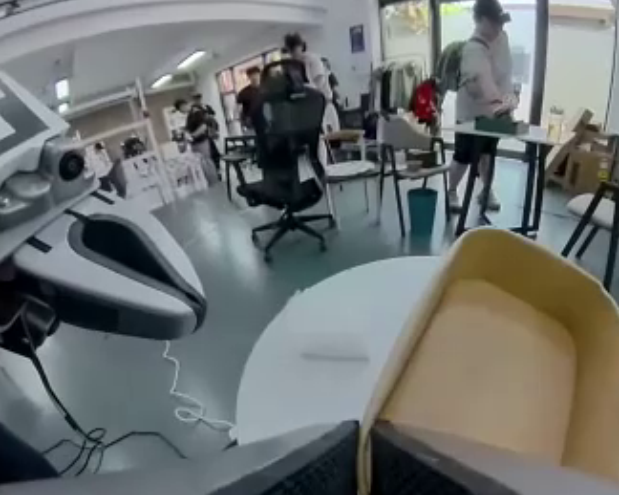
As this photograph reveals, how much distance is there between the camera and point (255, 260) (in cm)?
203.5

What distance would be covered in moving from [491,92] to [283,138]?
1.358m

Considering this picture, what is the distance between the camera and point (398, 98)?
13.190 feet

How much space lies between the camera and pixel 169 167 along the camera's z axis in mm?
4309

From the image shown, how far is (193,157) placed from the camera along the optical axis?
182.00 inches

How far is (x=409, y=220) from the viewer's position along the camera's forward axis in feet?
6.687

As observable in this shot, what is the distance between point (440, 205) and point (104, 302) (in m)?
2.611

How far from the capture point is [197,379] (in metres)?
1.195

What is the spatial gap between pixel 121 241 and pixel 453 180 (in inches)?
92.17

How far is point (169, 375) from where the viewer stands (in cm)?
123.6

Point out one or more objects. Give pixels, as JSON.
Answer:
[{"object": "tan container", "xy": [514, 358]}]

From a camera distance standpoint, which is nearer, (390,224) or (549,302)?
(549,302)

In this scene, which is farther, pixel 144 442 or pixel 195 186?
pixel 195 186

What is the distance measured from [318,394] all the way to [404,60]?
16.535 feet

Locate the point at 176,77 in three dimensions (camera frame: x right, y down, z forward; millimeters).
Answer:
(-2891, -3585, 5694)

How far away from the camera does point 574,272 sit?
0.121 meters

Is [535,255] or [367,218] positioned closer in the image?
[535,255]

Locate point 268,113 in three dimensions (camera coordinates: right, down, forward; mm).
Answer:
(-236, -722, 1537)
